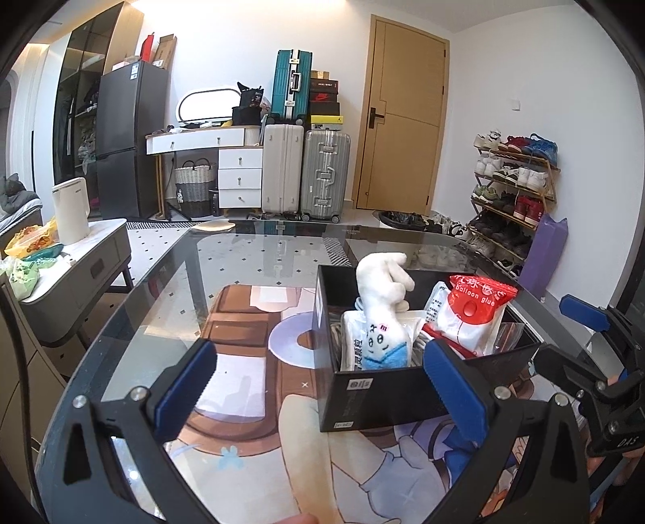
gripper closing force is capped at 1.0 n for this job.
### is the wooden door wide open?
no, it's closed

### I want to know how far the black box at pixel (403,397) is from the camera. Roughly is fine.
14cm

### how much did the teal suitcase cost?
i can't tell its price from the photo.

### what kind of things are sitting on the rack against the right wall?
shoes

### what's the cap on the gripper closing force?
the closing force is capped at 1.0 n.

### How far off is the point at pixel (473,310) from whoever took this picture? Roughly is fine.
16cm

